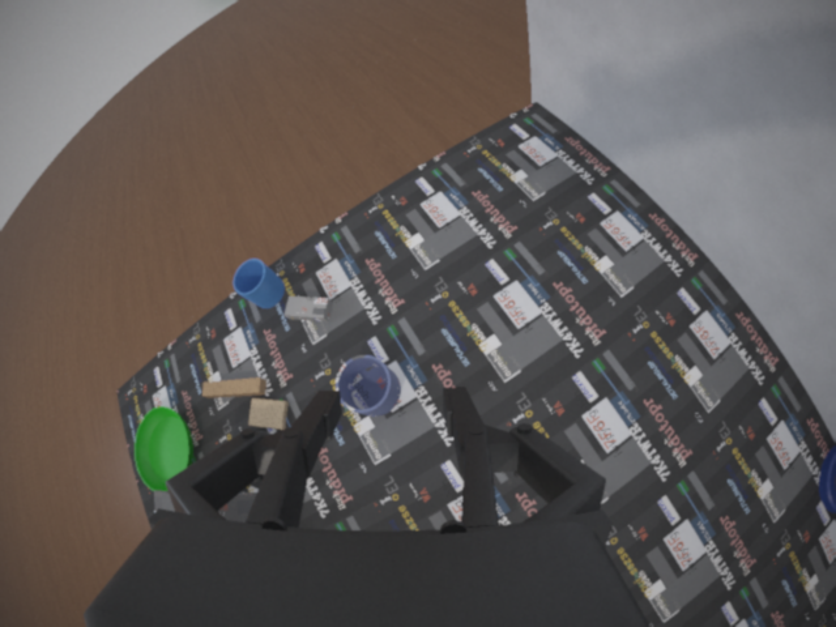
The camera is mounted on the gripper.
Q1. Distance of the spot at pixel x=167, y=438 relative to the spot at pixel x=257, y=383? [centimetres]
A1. 19 cm

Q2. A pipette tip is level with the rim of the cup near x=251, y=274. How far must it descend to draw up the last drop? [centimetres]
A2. 5 cm

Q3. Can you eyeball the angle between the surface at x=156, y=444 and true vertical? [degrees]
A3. 89°

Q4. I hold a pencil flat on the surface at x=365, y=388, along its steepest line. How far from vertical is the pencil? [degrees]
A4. 90°

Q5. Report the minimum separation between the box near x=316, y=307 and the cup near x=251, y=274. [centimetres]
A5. 2 cm

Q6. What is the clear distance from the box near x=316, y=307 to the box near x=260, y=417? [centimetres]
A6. 11 cm

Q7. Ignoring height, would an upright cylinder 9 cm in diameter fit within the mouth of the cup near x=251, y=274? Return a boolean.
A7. False

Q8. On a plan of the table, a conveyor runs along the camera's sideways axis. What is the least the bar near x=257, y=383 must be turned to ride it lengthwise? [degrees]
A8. 4°

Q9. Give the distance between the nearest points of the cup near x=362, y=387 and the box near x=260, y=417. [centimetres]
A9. 9 cm

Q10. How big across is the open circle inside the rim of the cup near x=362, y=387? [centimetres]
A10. 6 cm

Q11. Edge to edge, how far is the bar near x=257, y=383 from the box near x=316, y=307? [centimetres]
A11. 9 cm

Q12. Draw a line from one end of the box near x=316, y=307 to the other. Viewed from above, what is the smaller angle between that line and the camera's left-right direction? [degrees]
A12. 8°

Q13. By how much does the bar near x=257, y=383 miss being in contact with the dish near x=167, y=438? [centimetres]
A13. 5 cm

